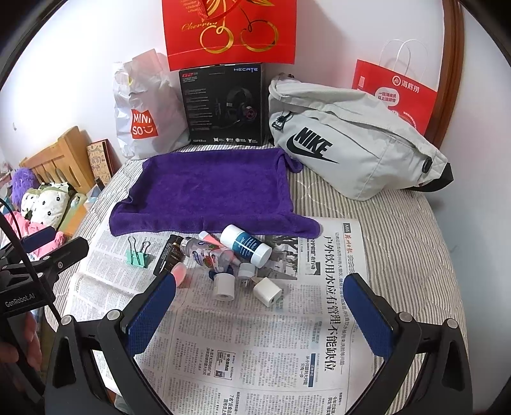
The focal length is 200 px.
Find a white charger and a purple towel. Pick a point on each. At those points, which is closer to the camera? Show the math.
White charger: at (267, 291), depth ≈ 24.0 cm
Purple towel: at (208, 188), depth ≈ 40.2 cm
Depths: 24.0 < 40.2
Closer: white charger
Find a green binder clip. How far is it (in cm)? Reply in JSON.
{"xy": [137, 255], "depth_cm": 28.3}
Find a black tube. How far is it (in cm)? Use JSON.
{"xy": [168, 258], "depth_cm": 28.1}
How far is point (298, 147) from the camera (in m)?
0.418
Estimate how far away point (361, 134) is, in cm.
30.4
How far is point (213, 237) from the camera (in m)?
0.317
